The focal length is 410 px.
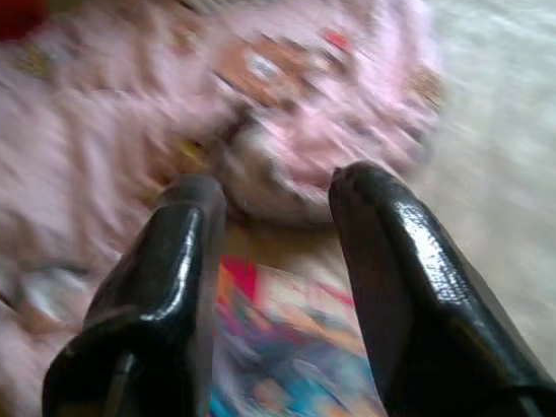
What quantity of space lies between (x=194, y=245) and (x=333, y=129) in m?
0.409

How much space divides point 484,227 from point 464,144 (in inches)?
5.17

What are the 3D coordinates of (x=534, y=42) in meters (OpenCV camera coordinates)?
(0.410, -0.266, 0.655)

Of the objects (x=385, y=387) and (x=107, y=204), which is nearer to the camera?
(x=385, y=387)

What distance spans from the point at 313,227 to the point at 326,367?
141 millimetres

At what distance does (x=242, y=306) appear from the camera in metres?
0.327

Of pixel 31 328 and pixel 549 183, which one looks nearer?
pixel 31 328

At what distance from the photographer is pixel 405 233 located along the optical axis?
66mm

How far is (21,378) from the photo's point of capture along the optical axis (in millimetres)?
276

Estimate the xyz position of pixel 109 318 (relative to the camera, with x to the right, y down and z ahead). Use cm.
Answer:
(-2.7, 1.8, 6.5)

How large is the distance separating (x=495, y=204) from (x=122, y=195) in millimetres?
358

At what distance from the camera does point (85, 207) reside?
0.360m

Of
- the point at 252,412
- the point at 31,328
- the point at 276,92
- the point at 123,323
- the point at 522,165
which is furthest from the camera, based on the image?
the point at 276,92

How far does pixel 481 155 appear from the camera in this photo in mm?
453

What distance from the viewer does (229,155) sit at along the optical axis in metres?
0.378

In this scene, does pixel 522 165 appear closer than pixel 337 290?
No

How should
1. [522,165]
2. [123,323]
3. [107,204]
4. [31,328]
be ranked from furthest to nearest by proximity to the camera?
[522,165], [107,204], [31,328], [123,323]

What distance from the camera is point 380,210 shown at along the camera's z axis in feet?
0.237

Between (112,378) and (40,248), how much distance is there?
1.050 ft

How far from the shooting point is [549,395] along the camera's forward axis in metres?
0.061

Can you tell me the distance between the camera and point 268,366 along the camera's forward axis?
287 mm

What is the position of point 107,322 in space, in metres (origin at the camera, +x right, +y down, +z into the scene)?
(-0.027, 0.018, 0.064)

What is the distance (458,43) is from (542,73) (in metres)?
0.144
